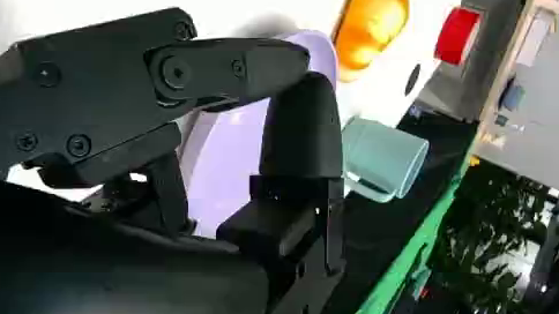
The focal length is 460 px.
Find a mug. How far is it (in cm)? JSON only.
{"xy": [386, 155], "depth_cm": 53.6}
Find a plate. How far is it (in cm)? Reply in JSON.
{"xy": [235, 132], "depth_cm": 34.5}
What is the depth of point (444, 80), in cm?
210.2
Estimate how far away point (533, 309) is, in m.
4.312
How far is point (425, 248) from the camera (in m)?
1.244
